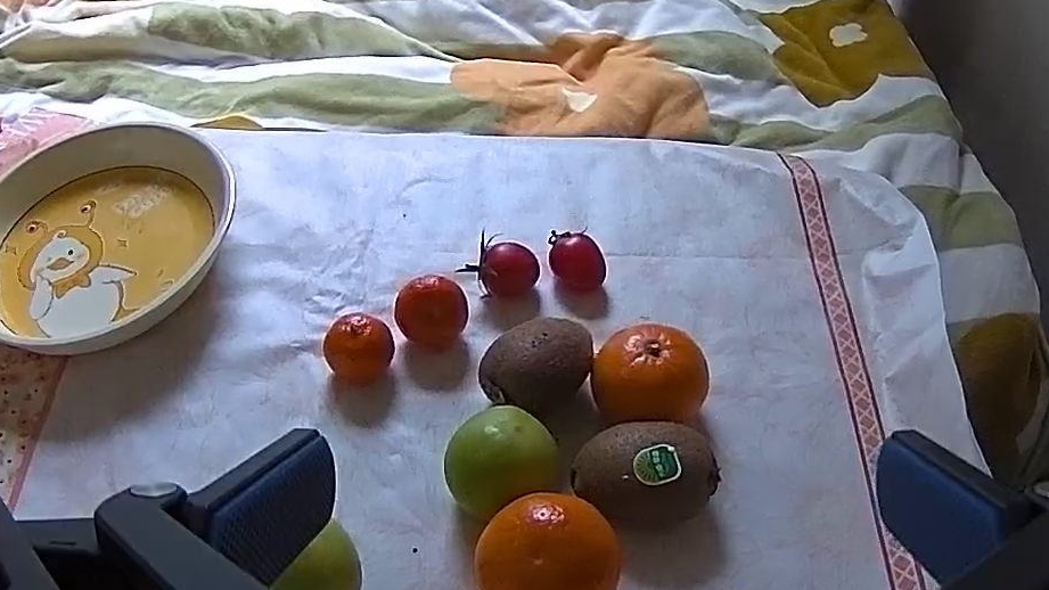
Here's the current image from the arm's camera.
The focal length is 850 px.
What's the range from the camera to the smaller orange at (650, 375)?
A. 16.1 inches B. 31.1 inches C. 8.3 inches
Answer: A
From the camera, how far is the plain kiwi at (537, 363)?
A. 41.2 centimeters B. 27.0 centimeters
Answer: A
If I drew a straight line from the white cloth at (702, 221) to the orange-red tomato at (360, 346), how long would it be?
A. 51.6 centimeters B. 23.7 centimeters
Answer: B
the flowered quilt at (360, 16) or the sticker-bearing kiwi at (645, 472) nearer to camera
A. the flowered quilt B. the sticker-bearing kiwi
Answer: B
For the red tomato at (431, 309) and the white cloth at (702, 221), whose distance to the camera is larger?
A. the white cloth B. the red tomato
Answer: A
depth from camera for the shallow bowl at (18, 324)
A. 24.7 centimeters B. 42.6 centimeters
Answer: B
